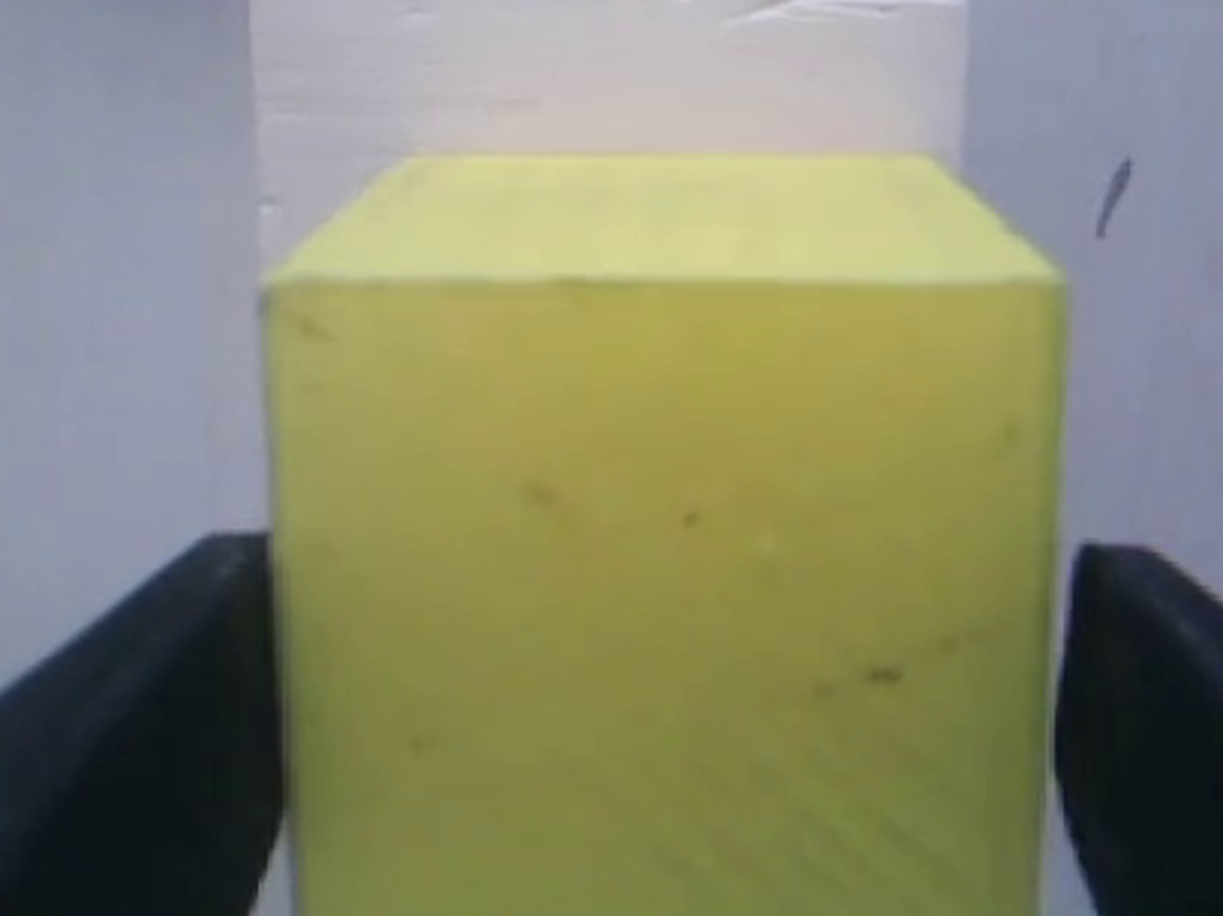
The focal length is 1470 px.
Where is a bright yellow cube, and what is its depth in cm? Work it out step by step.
Location: (665, 448)
Opposite edges: (280, 575), (1050, 575)
Size in pixels = 1050 − 280 = 770 px
Actual size ≈ 5.7 cm
Distance from the camera = focal length × actual size ÷ size in pixels = 1470 × 5.7 ÷ 770 = 10.9 cm
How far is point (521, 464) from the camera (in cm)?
10.9
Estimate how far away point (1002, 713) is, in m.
0.113
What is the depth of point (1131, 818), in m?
0.104
